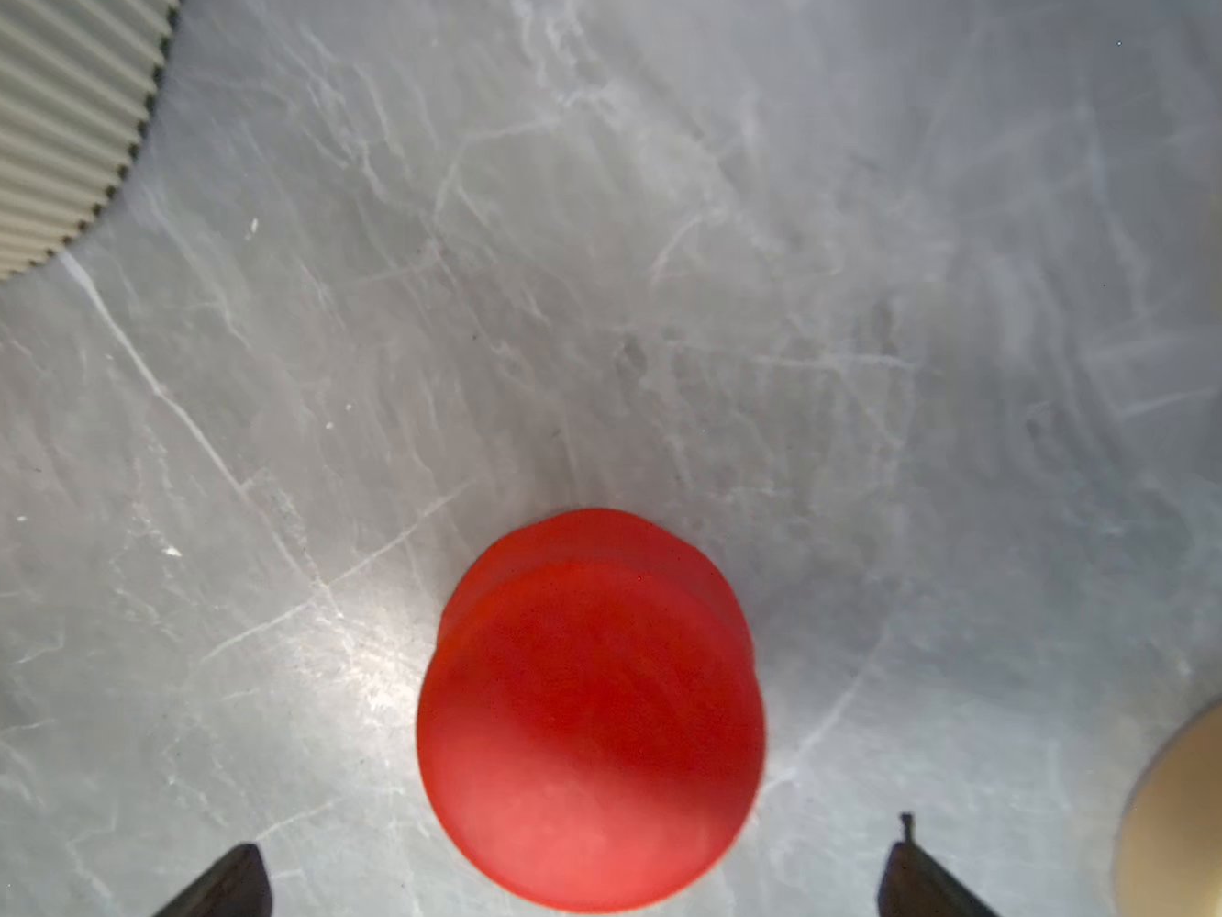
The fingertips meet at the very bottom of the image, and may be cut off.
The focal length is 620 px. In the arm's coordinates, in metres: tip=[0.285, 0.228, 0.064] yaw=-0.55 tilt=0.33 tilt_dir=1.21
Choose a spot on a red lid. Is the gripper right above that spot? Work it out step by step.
Red lid: pixel (588, 713)
Spot straight below the gripper: (584, 811)
Offset right in the picture ≈ 0.000 m
Offset up in the picture ≈ 0.017 m
Picture right, in the arm's axes = (cos(yaw), sin(yaw)) = (cos(-0.55), sin(-0.55)) = (0.853, -0.523)
Picture up, in the arm's axes = (-sin(yaw), cos(yaw)) = (0.523, 0.853)
Move = offset right · picture right + offset up · picture up = 0.000 · (0.853, -0.523) + 0.017 · (0.523, 0.853) = (0.009, 0.015) m
New position = tip + move = (0.285, 0.228) + (0.009, 0.015) = (0.294, 0.243) m
Distance to move = √(0.009² + 0.015²) = 0.017 m
Lined up (within 0.02 m)? 0.017 < 0.02, so yes
